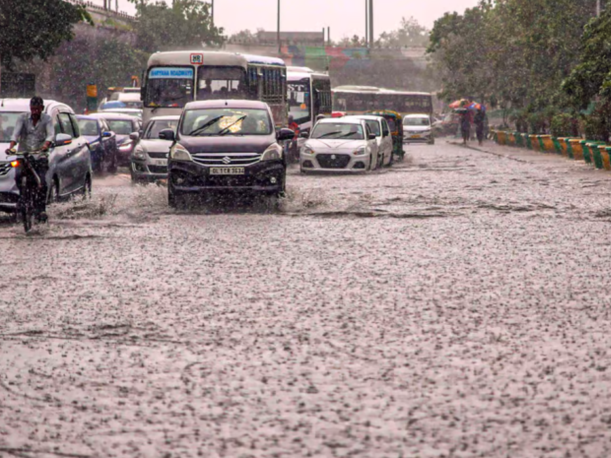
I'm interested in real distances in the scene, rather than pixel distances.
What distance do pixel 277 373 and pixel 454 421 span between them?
1.36 m

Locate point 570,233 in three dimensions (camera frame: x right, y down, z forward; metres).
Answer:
(3.15, 0.05, 15.14)

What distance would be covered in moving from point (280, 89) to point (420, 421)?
32.3 metres

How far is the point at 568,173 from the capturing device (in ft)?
99.6

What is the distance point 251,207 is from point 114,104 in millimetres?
36635

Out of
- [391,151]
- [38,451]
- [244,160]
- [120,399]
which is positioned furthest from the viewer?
[391,151]

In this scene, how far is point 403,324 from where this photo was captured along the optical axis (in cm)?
849

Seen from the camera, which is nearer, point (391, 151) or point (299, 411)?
point (299, 411)

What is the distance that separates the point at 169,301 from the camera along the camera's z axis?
31.4ft

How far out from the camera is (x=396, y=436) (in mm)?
5511

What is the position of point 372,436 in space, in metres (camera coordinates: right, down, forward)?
(0.29, 0.90, 5.50)

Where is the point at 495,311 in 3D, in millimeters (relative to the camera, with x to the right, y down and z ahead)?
(1350, 589, 9016)

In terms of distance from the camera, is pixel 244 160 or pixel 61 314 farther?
pixel 244 160

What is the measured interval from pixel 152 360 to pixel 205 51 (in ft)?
83.7

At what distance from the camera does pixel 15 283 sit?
10.6m

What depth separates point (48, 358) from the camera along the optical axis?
7.28m

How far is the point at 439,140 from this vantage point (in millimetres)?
73829

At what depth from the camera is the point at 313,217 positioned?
17.8 m

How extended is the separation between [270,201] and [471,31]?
159 feet

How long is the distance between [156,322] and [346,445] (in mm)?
3429

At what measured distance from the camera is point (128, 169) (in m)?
33.1

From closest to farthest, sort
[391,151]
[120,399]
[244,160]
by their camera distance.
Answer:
[120,399] < [244,160] < [391,151]

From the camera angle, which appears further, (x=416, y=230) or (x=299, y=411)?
(x=416, y=230)
